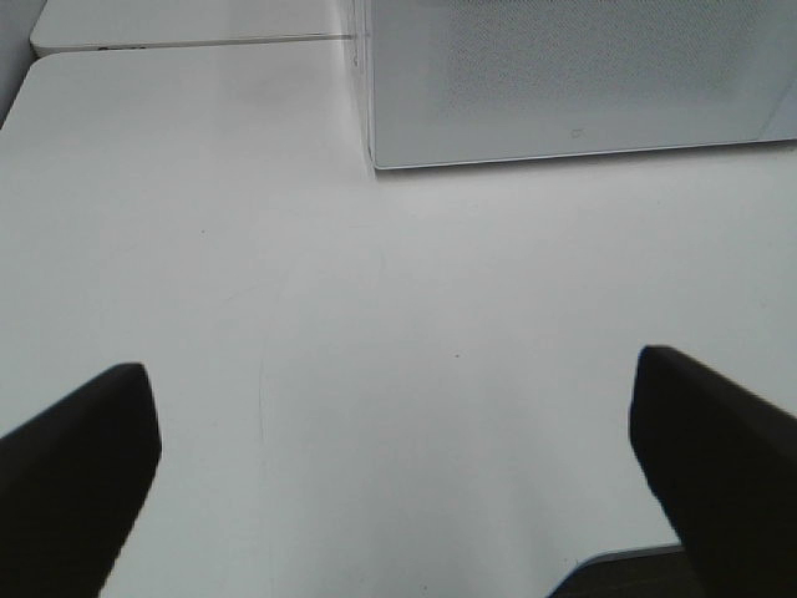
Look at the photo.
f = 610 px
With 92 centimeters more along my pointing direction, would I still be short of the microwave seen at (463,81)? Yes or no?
no
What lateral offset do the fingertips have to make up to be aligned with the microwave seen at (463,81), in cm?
6.1 centimeters to the right
